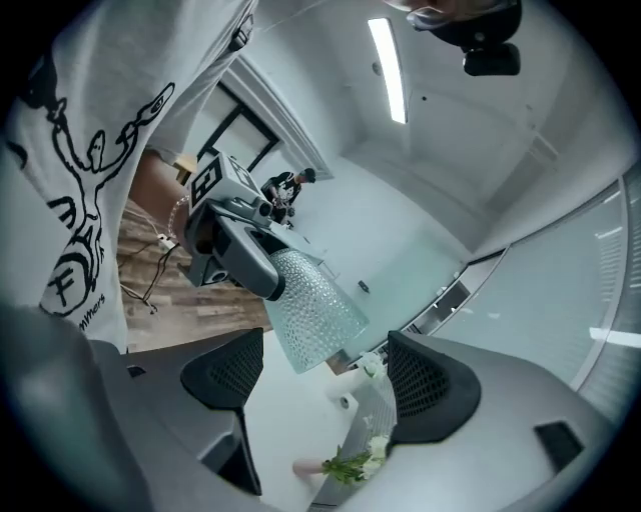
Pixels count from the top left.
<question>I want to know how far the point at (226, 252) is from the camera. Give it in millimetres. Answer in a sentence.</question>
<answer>The camera is separated from the point at (226, 252) by 102 mm.</answer>
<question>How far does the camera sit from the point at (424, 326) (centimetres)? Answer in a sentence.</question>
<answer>Looking through the camera, the point at (424, 326) is about 338 cm away.</answer>
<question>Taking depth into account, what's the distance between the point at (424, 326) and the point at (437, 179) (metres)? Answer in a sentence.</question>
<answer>Taking depth into account, the point at (424, 326) and the point at (437, 179) are 3.55 m apart.</answer>
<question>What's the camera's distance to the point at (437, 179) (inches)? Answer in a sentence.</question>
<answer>The point at (437, 179) is at a depth of 78 in.</answer>
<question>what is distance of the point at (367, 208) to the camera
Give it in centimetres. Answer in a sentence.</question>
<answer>The point at (367, 208) is at a depth of 242 cm.</answer>
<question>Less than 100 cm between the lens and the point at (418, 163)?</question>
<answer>no</answer>
